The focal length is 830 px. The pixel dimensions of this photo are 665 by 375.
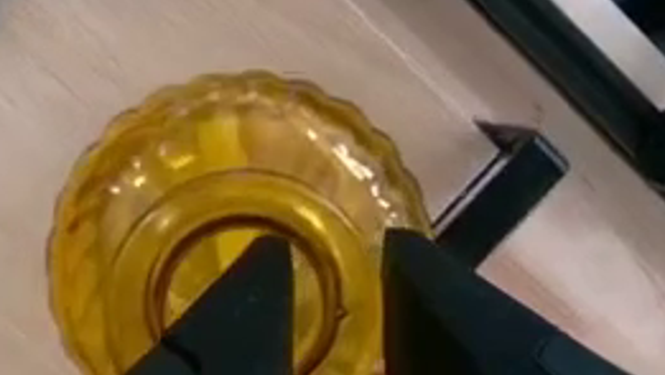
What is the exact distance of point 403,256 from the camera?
0.098 meters

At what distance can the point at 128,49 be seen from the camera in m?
0.192

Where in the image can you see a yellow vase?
(233, 243)

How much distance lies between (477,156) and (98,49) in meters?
0.096

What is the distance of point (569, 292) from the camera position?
14.77 inches

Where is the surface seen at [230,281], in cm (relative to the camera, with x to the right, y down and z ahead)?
(-1.1, 1.0, 8.8)

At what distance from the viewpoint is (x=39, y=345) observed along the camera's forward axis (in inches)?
7.76

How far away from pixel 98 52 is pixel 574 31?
223mm

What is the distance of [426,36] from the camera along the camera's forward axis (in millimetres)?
352

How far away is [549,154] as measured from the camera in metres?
0.178

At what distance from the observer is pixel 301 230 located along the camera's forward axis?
118mm

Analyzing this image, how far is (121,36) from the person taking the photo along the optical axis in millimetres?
192

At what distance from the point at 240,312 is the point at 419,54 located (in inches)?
11.16

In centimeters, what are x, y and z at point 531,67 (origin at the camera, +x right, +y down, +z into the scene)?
(8.4, -5.2, 35.9)

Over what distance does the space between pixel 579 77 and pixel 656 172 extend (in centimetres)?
4.9
